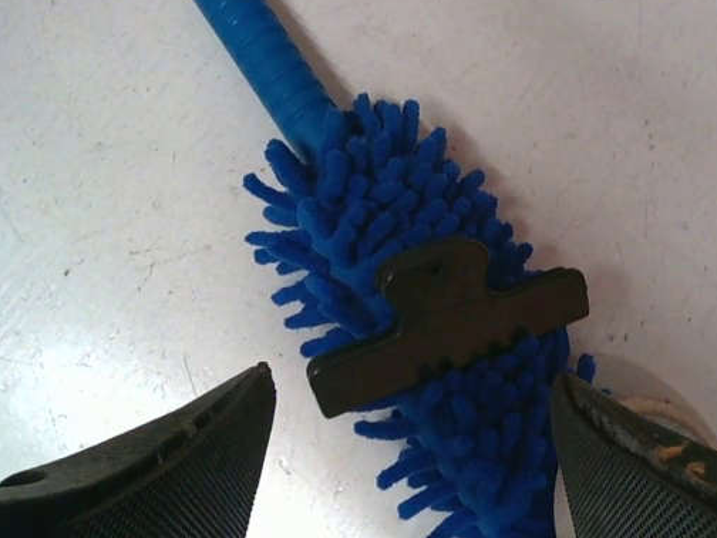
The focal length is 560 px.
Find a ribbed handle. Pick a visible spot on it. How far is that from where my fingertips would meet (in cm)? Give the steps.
Where the fingertips would meet: pixel (412, 382), depth ~ 14.9 cm
Ribbed handle: pixel (231, 3), depth ~ 21.4 cm
Forward = object depth - fingertip depth = 21.4 - 14.9 = 6.5 cm
Right of the fingertips ~ -7.0 cm
Down from the fingertips ~ -13.7 cm
Straight-line distance = sqrt(forward**2 + right**2 + down**2) = sqrt(6.5**2 + (-7.0)**2 + (-13.7)**2) = 16.7 cm
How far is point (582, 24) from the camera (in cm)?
24.4
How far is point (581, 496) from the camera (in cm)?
12.3
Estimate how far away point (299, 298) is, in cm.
21.3
